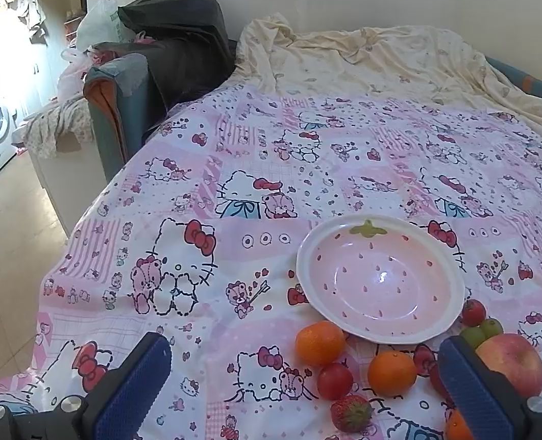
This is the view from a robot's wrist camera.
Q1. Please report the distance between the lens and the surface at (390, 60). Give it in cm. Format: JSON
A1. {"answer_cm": 122.8}

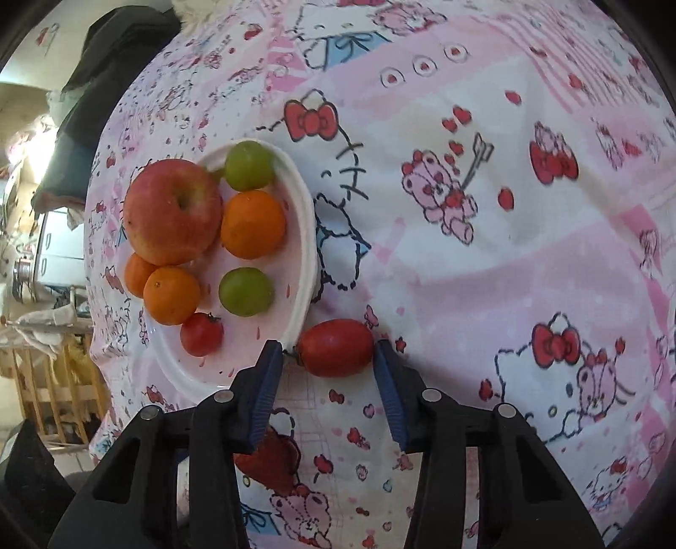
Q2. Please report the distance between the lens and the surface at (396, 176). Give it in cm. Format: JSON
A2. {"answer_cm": 12.1}

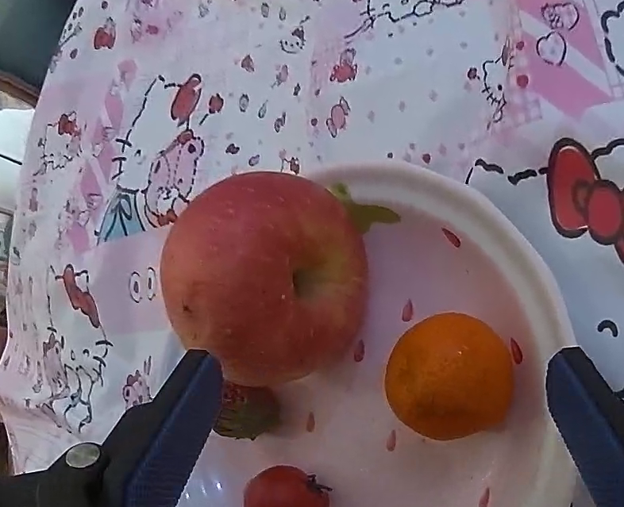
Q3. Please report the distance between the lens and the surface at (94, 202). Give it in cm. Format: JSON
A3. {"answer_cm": 33.5}

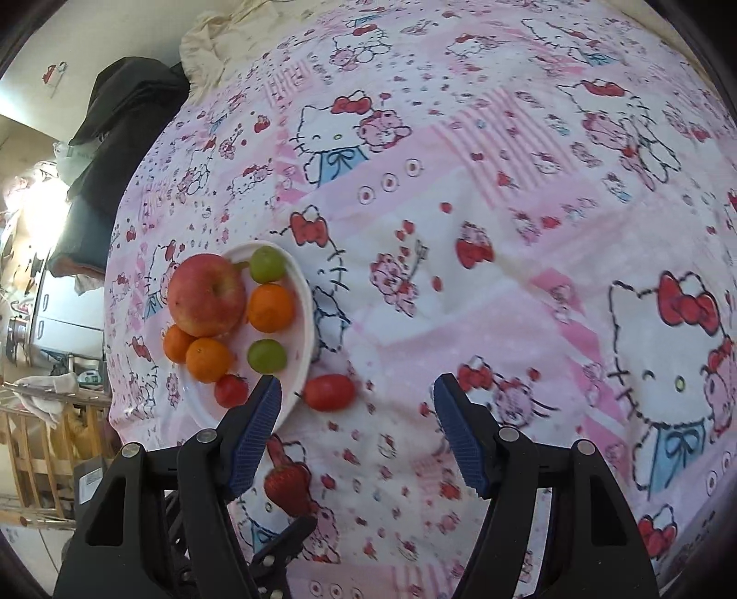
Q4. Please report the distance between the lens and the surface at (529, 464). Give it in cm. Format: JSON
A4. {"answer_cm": 6.1}

